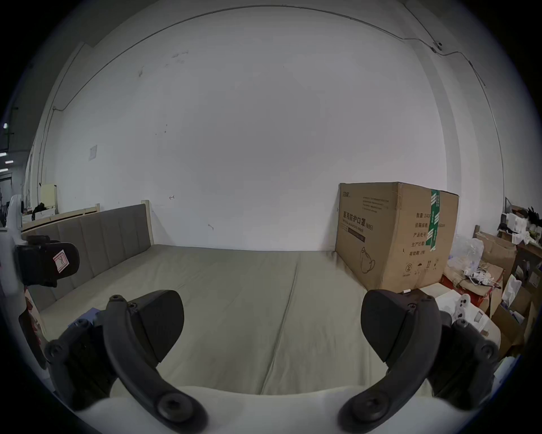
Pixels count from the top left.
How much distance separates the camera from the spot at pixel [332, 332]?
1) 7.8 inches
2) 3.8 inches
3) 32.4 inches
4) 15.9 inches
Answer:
4
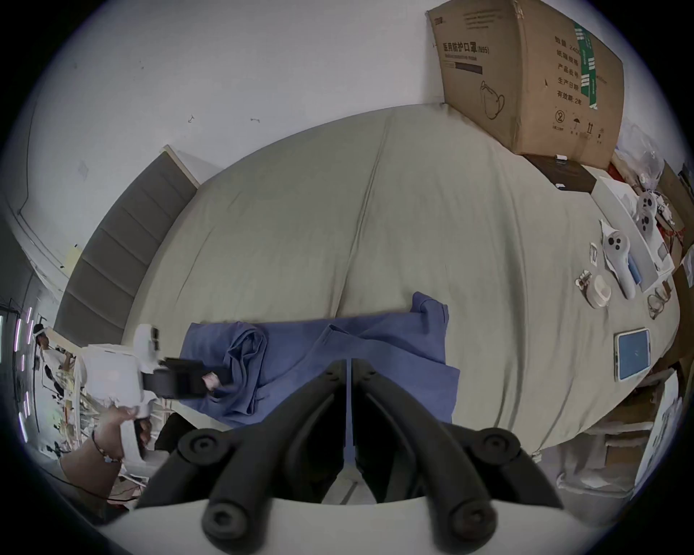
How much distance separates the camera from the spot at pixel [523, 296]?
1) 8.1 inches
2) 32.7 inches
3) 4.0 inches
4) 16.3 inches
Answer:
1
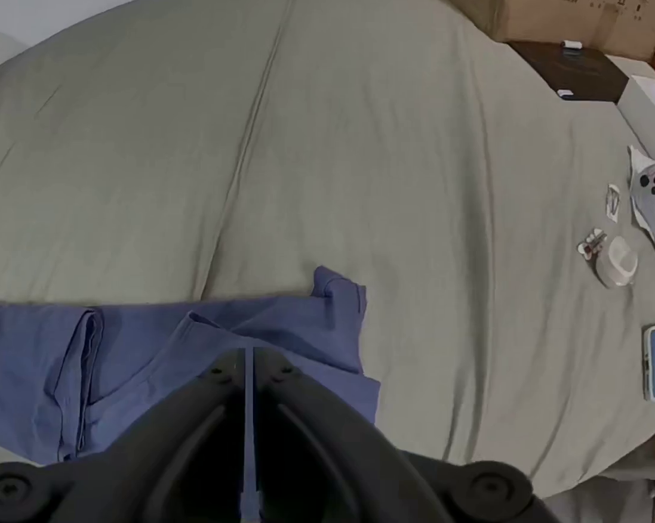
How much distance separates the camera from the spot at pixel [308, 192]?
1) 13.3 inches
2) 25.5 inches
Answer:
1
